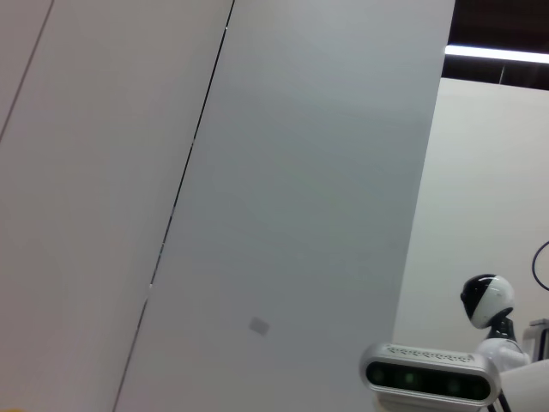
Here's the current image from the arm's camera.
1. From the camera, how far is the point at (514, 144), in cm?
264.2 cm
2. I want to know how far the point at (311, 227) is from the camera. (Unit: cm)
85.2 cm
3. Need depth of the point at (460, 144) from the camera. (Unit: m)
2.672 m
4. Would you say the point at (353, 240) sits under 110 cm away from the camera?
yes
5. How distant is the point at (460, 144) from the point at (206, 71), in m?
2.051 m
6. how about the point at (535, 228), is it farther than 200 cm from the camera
yes
